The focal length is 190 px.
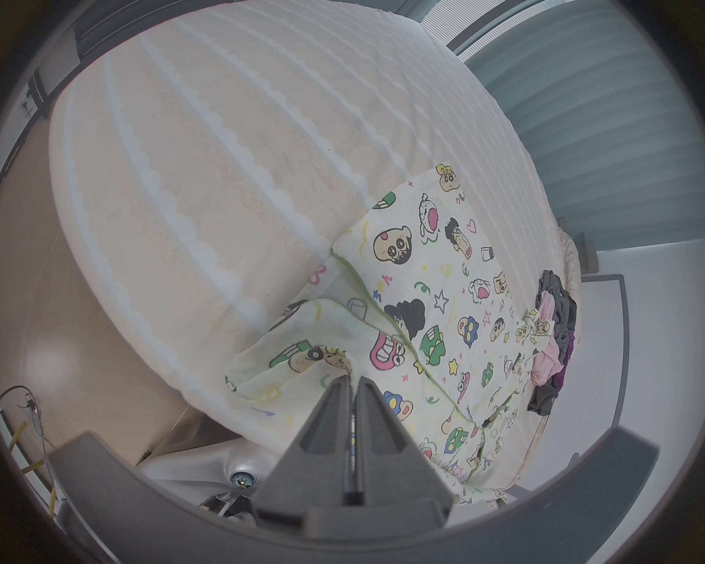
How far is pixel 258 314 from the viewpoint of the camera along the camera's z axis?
13.5cm

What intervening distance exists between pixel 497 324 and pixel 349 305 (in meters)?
0.285

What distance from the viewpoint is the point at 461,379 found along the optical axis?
0.234 meters

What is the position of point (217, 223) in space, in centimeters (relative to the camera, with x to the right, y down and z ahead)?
(-10.4, -4.6, 12.6)

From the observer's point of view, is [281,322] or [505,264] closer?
[281,322]

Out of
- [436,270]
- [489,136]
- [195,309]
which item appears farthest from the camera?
[489,136]

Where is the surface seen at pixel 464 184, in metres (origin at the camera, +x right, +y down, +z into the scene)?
(0.194, -0.167, 0.275)

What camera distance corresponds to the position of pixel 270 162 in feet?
0.485

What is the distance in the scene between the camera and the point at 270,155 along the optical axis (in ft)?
0.486

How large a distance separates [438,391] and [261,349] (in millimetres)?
219

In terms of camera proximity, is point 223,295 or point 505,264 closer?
point 223,295

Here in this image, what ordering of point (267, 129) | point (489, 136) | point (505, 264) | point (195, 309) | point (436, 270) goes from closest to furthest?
point (195, 309)
point (267, 129)
point (436, 270)
point (505, 264)
point (489, 136)

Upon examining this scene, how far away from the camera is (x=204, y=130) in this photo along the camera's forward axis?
0.391ft

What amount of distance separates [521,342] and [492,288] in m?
0.205

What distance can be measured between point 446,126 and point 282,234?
1.258 ft

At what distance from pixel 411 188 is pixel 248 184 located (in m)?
0.177

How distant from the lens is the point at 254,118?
0.463 ft

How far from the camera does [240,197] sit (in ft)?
0.444

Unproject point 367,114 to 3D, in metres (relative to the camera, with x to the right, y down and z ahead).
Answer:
(0.020, -0.222, 0.201)

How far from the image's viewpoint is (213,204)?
125mm

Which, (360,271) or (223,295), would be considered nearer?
(223,295)

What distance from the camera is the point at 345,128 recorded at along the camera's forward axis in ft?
0.607

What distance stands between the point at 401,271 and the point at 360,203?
0.081 meters
